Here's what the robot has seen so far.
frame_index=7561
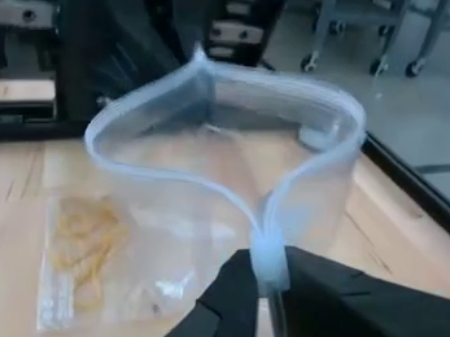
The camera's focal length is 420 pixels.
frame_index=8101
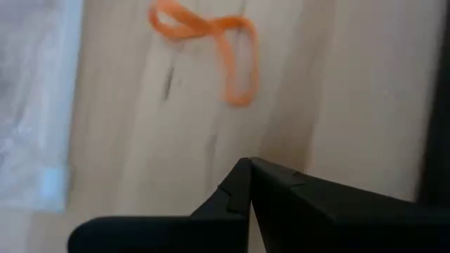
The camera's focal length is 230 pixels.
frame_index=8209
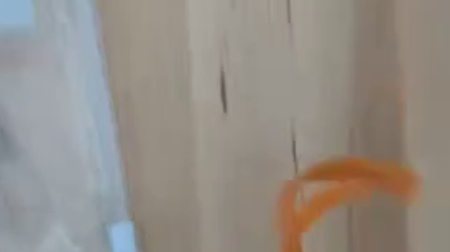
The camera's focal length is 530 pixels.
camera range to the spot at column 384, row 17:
8.7 inches.
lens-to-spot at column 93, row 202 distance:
8.5 inches.
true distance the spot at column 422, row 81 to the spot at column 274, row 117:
2.4 inches.
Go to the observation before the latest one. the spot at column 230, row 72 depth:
4.5 inches.
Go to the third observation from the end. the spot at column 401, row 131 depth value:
93.9 inches.
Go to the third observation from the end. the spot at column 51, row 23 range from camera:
7.7 inches.
